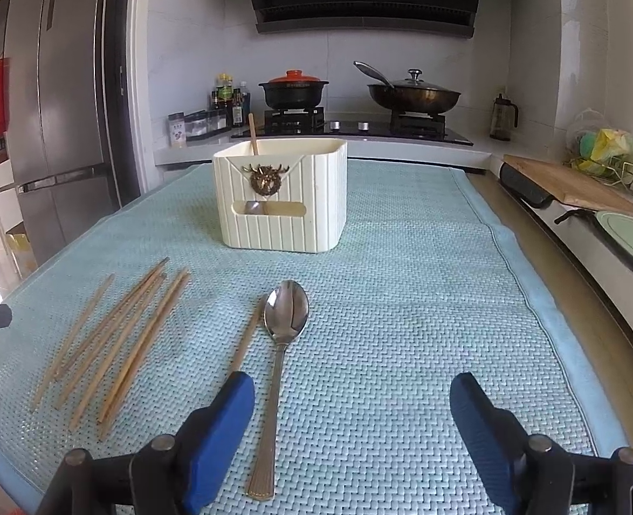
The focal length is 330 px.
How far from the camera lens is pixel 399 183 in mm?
705

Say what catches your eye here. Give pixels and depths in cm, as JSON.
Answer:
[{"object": "holder", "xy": [282, 192], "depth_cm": 38.9}, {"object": "wooden cutting board", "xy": [571, 184], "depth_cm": 47.4}, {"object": "fanned chopsticks", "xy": [113, 338], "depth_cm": 28.6}, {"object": "single chopstick", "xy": [248, 338], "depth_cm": 28.5}, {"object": "spoon", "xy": [280, 360], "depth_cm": 25.6}]

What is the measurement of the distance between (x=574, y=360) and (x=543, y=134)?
0.934 m

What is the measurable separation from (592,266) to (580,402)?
216mm

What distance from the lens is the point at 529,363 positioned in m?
0.233

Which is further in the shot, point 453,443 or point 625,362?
point 625,362

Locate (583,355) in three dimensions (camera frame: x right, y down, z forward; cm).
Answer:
(25.2, 8.9, 22.9)

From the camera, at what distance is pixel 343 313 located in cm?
31.3

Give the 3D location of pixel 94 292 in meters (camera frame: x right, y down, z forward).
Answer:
(-0.293, 0.039, 0.363)

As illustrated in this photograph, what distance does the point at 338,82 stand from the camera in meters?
1.298

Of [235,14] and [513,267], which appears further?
[235,14]

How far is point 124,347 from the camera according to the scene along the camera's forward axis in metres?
0.275

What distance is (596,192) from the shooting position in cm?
44.5

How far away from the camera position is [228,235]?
437mm

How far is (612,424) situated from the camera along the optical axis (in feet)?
0.514

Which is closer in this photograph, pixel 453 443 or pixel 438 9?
pixel 453 443

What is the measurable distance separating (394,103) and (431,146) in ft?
0.896

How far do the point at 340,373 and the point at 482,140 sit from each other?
3.612ft
